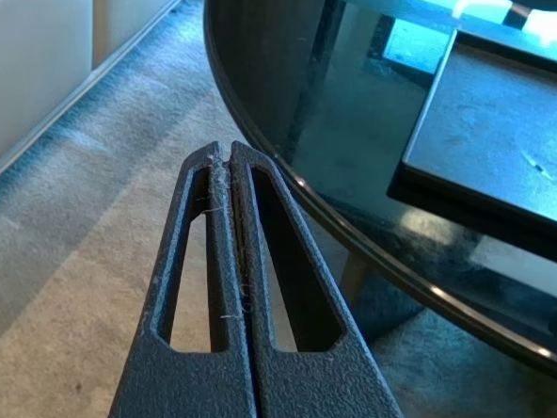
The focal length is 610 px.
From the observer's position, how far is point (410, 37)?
2.403 ft

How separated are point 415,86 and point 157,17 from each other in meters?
0.747

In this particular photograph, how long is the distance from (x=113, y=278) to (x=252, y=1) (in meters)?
0.491

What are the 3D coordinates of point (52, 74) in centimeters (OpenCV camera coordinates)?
(-36.5, -21.6, 95.0)

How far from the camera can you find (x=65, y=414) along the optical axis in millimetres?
807

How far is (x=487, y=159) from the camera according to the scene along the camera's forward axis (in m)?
0.591

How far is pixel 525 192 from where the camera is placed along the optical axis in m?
0.571

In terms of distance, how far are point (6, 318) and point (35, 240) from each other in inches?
6.16

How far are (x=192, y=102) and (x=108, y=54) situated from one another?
23.3 centimetres

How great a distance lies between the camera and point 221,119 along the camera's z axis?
1.273 meters

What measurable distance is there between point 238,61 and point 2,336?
54.4cm

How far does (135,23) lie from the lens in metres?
1.157

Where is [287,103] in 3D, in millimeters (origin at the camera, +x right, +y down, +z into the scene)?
(6, -104, 619)

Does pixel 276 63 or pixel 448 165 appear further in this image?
pixel 276 63

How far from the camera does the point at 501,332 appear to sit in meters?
0.479

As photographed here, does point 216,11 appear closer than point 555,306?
No

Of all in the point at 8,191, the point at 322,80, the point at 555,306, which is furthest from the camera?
the point at 8,191

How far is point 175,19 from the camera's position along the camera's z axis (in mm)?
1490

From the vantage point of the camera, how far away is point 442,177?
0.549 m

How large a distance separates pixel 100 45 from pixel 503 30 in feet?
2.167

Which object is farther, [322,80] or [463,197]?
[322,80]

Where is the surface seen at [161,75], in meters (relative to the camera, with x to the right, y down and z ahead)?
(-0.260, -0.292, 1.337)

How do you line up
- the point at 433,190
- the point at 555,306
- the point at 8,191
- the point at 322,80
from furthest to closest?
1. the point at 8,191
2. the point at 322,80
3. the point at 433,190
4. the point at 555,306
